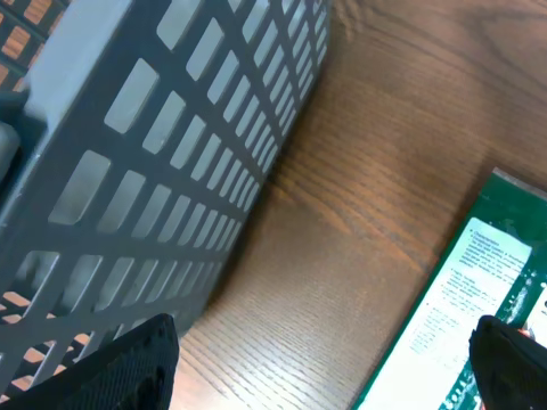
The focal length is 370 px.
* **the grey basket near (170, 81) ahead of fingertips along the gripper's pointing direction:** 3.5 in
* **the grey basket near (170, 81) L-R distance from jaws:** left by 2.4 in
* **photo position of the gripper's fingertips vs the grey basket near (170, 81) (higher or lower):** lower
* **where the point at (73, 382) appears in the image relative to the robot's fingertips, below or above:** below
